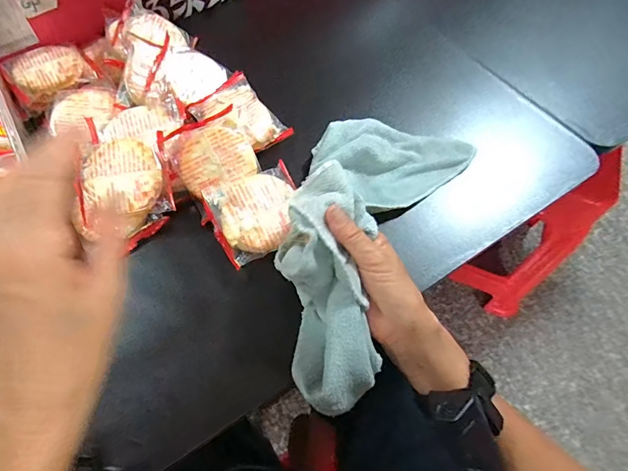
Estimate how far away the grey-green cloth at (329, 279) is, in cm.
37.4
